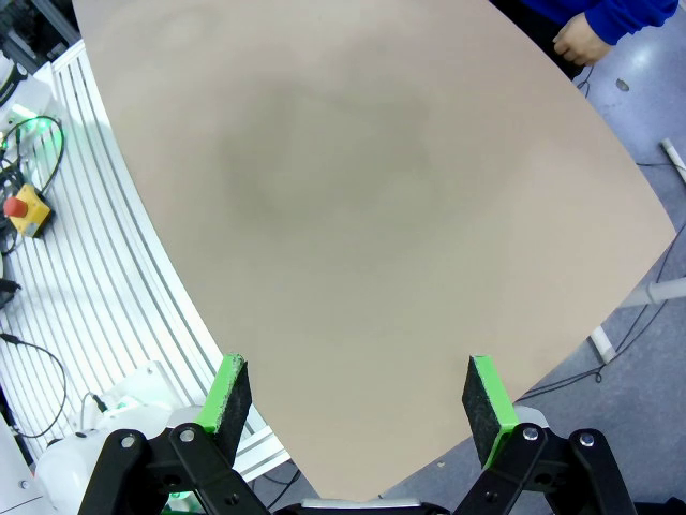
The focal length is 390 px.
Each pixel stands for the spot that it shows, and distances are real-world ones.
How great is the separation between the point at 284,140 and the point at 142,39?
1.146 feet

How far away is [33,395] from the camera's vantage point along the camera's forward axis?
1.829 ft

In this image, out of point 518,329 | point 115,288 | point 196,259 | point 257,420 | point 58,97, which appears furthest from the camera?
point 58,97

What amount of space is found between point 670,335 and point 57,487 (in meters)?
1.948

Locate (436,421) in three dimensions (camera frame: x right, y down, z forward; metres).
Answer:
(0.102, 0.170, 0.395)

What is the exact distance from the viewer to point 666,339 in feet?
3.969

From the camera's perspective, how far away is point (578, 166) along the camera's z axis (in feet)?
1.437

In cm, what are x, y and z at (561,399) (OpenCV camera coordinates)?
(79.4, 48.7, 120.9)

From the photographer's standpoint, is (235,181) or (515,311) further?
(235,181)

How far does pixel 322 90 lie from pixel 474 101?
199 mm

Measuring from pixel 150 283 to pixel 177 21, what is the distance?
0.439 meters

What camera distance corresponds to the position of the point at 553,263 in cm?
41.9

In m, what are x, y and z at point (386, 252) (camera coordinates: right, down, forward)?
(0.047, -0.015, 0.429)

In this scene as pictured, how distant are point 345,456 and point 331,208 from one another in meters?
0.279

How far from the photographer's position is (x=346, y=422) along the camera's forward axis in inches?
15.71

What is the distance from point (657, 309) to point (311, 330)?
1576 mm

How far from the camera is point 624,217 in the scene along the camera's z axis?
42.4 centimetres

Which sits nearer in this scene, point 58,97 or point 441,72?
point 441,72

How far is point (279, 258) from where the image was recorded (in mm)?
433

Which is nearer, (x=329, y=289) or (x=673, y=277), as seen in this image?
(x=329, y=289)

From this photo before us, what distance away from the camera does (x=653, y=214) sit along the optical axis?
423 millimetres

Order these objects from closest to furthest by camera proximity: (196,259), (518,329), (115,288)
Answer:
1. (518,329)
2. (196,259)
3. (115,288)

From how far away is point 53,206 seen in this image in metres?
0.624
